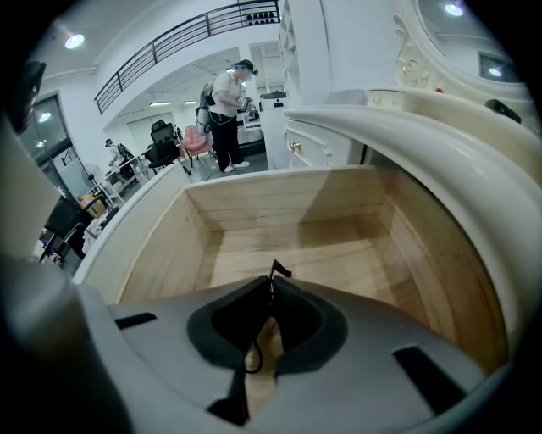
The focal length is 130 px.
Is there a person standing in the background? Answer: Yes, a person is standing in the background.
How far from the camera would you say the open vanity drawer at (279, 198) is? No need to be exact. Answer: 141 mm
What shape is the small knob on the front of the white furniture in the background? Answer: The small knob looks round.
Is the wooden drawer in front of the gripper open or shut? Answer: The wooden drawer is open.
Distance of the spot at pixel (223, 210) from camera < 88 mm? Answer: no
